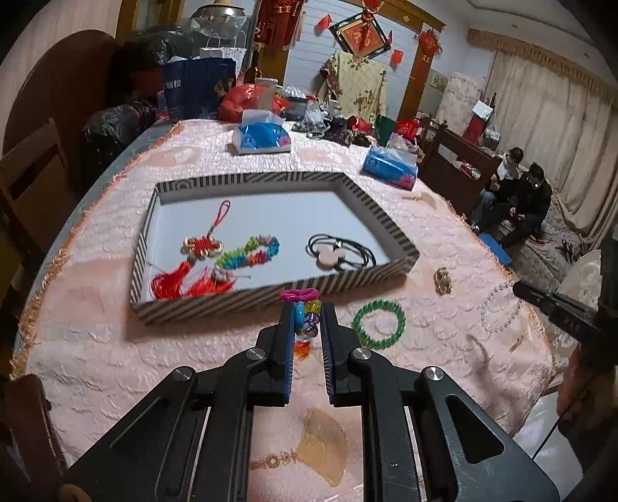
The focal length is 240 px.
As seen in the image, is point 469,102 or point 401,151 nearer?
point 401,151

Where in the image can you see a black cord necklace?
(340,251)

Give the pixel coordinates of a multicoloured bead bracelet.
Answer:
[305,315]

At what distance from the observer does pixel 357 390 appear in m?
0.06

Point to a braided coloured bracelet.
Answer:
(251, 251)

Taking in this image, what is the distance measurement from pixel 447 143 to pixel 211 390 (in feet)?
4.04

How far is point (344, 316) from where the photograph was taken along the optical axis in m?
0.24

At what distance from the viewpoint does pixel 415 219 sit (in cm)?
42.9

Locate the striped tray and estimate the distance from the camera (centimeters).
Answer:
(270, 286), 20.8 centimeters

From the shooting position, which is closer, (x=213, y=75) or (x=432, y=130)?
(x=213, y=75)

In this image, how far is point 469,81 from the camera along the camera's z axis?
7.178 feet

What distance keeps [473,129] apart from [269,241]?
3743mm

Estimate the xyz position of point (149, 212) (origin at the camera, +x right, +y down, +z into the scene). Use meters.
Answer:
(-0.205, -0.053, 0.262)

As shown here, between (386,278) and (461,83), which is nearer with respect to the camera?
(386,278)

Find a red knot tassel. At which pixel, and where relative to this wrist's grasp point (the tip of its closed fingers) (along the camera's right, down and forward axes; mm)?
(197,255), offset (-126, -32, 128)

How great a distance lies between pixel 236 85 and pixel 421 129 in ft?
10.03

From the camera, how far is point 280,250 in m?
0.30

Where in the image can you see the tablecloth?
[232,348]

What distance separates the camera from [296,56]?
2.06 metres

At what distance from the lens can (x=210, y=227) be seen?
1.001 ft

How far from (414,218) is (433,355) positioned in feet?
0.94

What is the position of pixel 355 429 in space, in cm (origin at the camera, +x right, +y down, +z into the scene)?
(4.2, 14.8, 15.6)

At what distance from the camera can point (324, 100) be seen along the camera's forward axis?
2.50 metres
